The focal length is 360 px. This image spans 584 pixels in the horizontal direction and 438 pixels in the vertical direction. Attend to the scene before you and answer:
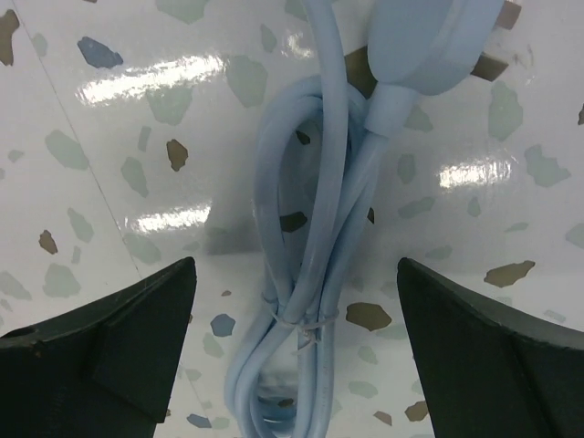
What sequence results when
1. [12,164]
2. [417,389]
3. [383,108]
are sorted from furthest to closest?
[417,389], [12,164], [383,108]

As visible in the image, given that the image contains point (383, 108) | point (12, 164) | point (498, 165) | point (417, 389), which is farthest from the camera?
point (417, 389)

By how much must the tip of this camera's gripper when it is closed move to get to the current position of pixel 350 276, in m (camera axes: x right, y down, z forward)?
(0.024, 0.005, 0.008)

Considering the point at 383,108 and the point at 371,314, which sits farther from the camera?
the point at 371,314

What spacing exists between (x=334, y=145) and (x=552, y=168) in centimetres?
8.3

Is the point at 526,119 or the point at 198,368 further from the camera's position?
the point at 198,368

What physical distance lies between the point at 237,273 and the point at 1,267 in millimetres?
121

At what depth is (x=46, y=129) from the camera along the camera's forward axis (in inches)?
5.53

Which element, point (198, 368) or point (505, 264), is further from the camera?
point (198, 368)

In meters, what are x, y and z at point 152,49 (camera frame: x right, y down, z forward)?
(-0.051, -0.061, 0.123)

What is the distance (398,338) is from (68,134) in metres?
0.168

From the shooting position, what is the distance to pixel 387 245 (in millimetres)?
148

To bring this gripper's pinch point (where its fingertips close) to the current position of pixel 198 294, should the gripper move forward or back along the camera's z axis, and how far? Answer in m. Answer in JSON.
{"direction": "forward", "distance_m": 0.021}

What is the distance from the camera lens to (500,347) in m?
0.073

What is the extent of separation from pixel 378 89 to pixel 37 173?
14.2cm

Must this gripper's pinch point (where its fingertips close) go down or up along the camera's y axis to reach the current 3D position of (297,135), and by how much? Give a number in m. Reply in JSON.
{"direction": "up", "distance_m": 0.051}

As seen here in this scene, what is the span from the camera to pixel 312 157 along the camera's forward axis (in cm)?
13.5

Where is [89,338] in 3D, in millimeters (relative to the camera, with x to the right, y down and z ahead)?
(-45, 24, 76)

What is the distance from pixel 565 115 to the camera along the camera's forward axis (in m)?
0.119

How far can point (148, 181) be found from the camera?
0.146m

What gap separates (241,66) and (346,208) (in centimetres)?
6.1

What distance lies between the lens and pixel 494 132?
12.4 cm

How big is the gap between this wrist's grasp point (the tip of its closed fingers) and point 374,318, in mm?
48

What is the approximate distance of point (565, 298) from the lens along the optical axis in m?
0.151

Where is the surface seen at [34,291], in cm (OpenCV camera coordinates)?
(-13.5, 3.4, 18.1)

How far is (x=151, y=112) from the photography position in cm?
13.3

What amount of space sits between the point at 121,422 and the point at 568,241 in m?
0.164
